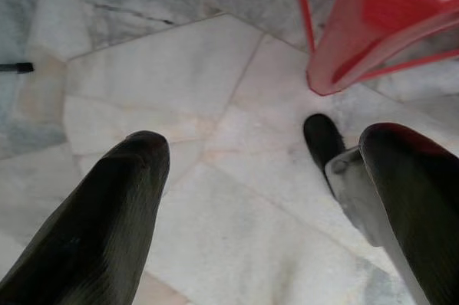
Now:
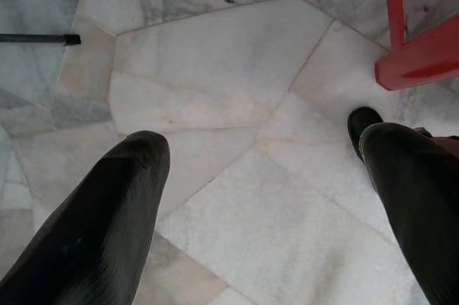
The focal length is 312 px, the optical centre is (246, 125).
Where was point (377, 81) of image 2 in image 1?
[310, 88]
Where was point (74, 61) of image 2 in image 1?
[29, 88]
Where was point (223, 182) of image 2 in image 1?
[176, 196]
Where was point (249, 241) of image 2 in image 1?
[205, 253]
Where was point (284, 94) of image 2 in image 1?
[225, 106]
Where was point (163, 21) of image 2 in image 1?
[109, 45]
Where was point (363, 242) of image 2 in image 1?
[313, 246]
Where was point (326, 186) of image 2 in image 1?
[273, 193]
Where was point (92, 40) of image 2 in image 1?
[44, 67]
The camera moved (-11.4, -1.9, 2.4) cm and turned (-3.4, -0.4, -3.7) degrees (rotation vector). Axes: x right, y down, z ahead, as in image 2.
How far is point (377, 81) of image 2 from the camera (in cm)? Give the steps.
In image 1: (310, 88)
Lens distortion: small
With the camera's turn undone = (310, 88) rotated by (3.4, 0.4, 3.7) degrees = (316, 73)
Parallax in x = 316 - 377 = -61 px
Pixels from centre = 316 - 246 = 70 px
Depth = (focal length · move right - pixels from centre · move ahead) / parallax = (312 · (-11.4) - 70 · 2.4) / (-61) = (-3556.8 - 168) / (-61) = -3724.8 / (-61) = 61.1 cm
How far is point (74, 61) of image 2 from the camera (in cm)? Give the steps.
In image 1: (29, 88)
Lens distortion: small
With the camera's turn undone = (29, 88) rotated by (3.4, 0.4, 3.7) degrees = (33, 55)
Parallax in x = 33 - 74 = -41 px
Pixels from centre = 33 - 246 = -213 px
Depth = (focal length · move right - pixels from centre · move ahead) / parallax = (312 · (-11.4) - (-213) · 2.4) / (-41) = (-3556.8 - (-511.2)) / (-41) = -3045.6 / (-41) = 74.3 cm
